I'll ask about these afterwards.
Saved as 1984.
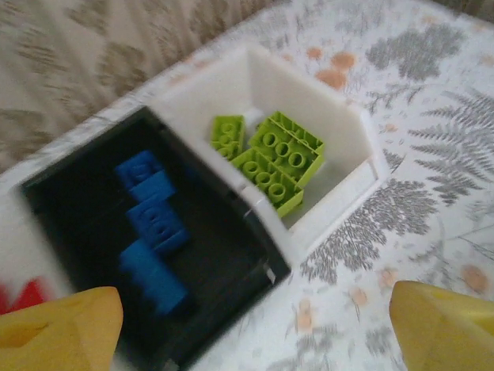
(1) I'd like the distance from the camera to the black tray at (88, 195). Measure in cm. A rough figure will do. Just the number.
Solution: 27
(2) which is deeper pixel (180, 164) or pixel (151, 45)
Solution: pixel (151, 45)
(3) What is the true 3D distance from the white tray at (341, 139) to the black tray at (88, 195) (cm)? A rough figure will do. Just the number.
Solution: 23
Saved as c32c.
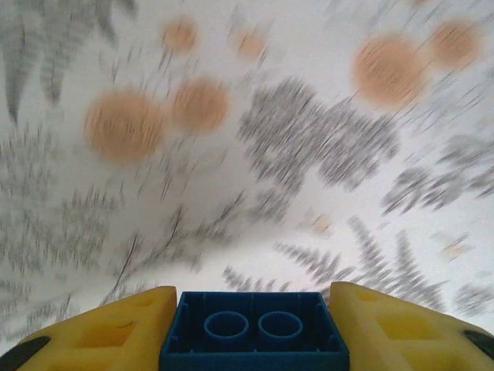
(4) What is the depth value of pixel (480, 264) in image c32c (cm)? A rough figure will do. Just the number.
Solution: 17
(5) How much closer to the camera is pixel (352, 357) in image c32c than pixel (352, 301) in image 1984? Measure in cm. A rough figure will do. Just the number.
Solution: 17
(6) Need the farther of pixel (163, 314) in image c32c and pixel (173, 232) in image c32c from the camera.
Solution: pixel (173, 232) in image c32c
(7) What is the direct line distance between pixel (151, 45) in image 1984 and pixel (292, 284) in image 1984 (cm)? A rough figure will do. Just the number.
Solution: 34
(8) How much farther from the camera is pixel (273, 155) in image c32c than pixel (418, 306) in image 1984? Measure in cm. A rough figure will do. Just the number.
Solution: 9
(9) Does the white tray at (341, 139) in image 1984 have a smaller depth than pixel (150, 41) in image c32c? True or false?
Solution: False
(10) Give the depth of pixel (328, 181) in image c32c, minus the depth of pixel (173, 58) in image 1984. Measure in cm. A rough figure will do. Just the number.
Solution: -26
